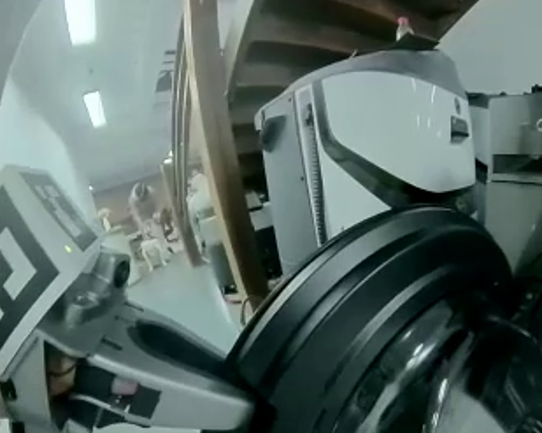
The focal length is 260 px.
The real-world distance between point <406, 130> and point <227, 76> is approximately one thousand one hundred seventy-seven millimetres.
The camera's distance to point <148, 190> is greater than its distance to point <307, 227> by three thousand seventy millimetres.
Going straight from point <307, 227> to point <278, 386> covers seven hundred forty-seven millimetres.
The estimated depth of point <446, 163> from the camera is six hundred twenty-seven millimetres.
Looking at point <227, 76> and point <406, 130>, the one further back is point <227, 76>.
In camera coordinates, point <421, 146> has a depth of six hundred thirteen millimetres.
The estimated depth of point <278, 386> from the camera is one hundred forty-two millimetres.
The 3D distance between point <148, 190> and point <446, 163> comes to three thousand nine hundred sixty millimetres.
